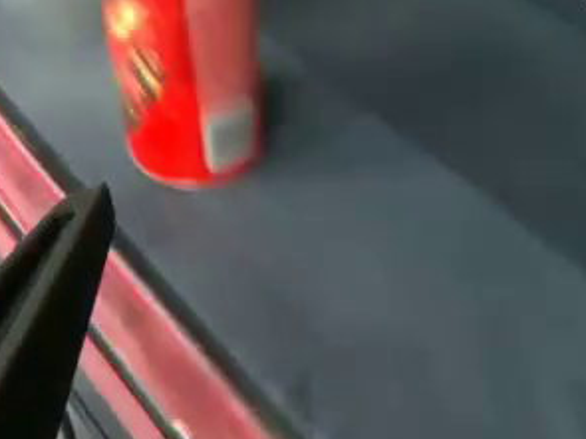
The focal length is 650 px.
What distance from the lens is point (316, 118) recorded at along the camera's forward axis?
351 mm

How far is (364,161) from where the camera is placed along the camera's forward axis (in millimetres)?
330

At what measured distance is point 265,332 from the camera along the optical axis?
0.27 meters

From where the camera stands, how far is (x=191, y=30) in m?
0.25

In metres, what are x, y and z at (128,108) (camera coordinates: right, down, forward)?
(-0.073, -0.050, 0.295)

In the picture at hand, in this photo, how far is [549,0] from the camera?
0.40 meters

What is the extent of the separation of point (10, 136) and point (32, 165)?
25 mm

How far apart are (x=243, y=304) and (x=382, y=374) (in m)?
0.07

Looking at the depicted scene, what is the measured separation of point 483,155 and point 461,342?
0.366 ft

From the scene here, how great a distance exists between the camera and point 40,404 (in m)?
0.09

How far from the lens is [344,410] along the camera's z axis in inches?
9.73

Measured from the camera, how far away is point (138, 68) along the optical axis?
0.881 feet

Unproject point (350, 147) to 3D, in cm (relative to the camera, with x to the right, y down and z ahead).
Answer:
(3.0, -3.7, 33.6)

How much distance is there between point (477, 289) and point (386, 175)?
2.97 inches

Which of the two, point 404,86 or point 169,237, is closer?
point 169,237

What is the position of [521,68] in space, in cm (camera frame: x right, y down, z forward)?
(13.4, -8.8, 37.6)

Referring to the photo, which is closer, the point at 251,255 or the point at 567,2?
the point at 251,255

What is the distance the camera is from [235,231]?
30.2cm

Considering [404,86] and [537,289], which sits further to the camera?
[404,86]

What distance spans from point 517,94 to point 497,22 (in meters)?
0.07

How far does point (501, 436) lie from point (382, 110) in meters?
0.18
